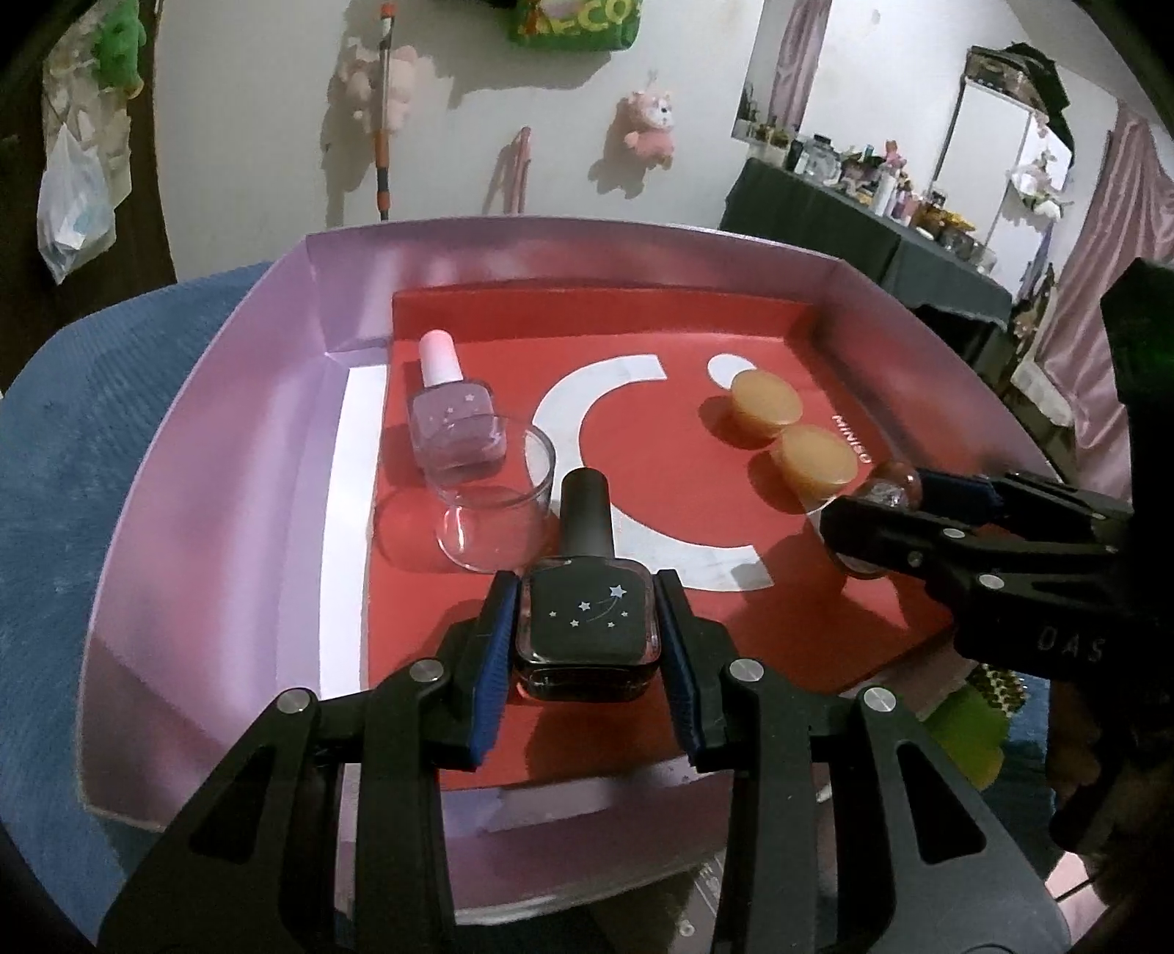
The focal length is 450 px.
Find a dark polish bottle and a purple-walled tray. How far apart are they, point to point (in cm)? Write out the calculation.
Dark polish bottle: pixel (588, 624), depth ≈ 10.2 cm
Purple-walled tray: pixel (221, 456), depth ≈ 10.1 cm
Difference in the image plane ≈ 11.4 cm
Depth difference = 10.2 − 10.1 = 0.1 cm
Straight-line distance = √(difference in the image plane² + depth difference²) = √(11.4² + 0.1²) = 11.4 cm
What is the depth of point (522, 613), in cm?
10.5
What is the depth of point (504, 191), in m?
1.114
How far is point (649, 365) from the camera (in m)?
0.232
